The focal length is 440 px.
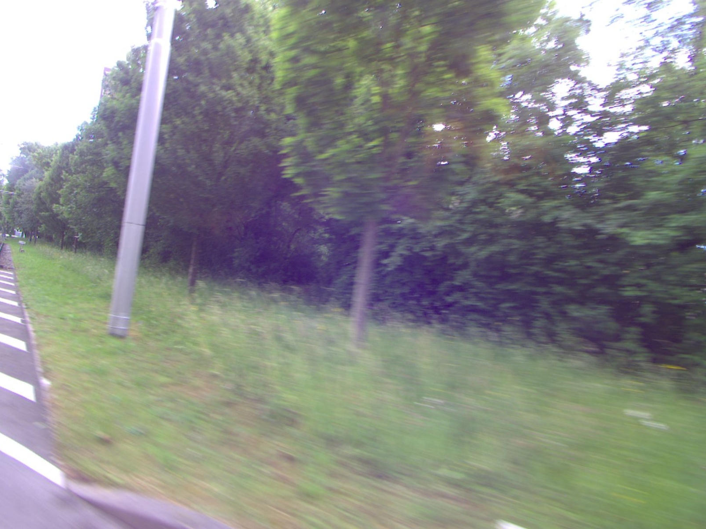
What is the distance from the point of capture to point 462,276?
11.2 meters

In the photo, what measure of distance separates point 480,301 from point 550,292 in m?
1.73

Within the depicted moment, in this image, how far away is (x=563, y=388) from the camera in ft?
18.2

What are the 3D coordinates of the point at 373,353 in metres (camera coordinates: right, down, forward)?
(0.28, 1.21, 6.13)

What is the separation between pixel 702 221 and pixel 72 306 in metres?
12.7

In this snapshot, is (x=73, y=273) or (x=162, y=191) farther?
(x=73, y=273)

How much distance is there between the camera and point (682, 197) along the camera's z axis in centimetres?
892

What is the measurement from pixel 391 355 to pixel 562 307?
545cm

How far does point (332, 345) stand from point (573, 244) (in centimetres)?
532

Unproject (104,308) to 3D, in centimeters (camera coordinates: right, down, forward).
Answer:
(-609, 104, 1042)

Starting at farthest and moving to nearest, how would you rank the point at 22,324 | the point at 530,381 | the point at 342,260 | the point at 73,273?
1. the point at 73,273
2. the point at 342,260
3. the point at 22,324
4. the point at 530,381

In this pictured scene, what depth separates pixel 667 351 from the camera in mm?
8805

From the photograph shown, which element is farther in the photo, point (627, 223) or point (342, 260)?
point (342, 260)

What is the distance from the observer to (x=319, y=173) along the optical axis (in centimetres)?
627

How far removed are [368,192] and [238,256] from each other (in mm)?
17209

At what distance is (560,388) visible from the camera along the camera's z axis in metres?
6.07

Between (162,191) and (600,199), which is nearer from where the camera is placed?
(600,199)

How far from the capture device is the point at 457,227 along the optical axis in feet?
36.4

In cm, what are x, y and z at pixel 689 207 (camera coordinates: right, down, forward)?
(753, -121, 1009)

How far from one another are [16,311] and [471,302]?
33.4 ft

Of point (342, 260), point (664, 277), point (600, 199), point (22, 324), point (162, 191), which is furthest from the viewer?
point (342, 260)

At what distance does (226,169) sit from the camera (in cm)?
1504

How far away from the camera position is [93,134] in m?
21.4
